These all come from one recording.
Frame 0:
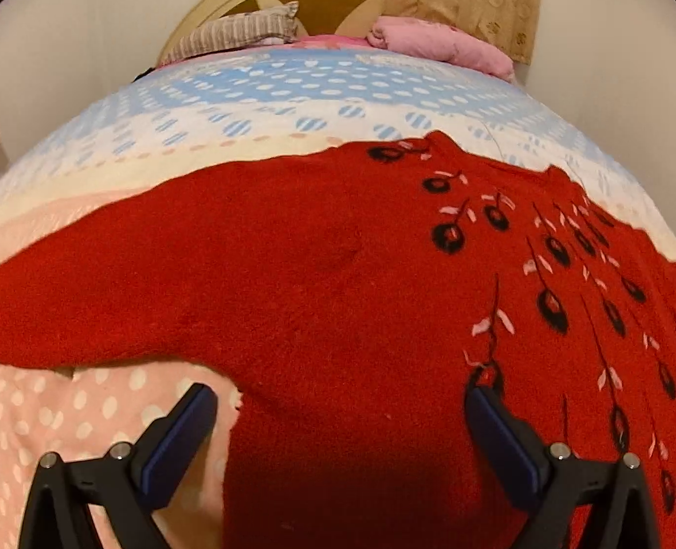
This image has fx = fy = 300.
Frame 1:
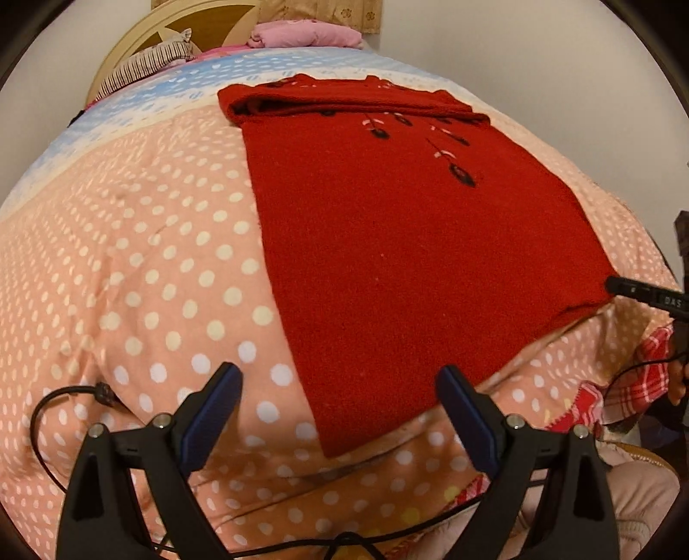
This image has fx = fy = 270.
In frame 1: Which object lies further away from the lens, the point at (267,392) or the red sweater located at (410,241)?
The red sweater located at (410,241).

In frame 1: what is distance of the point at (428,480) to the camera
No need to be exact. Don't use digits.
Five inches.

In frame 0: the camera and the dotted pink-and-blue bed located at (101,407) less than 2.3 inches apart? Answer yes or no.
No.

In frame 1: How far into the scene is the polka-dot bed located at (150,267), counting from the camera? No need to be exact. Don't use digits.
Five inches.

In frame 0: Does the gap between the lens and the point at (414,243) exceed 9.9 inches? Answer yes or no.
No.

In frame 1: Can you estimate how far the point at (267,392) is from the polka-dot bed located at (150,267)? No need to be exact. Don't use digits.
Four inches.

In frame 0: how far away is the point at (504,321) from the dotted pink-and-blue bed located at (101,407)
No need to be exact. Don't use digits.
Seven inches.

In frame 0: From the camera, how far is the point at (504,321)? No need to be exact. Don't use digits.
Five inches.

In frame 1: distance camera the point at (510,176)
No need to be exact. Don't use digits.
Eight inches.

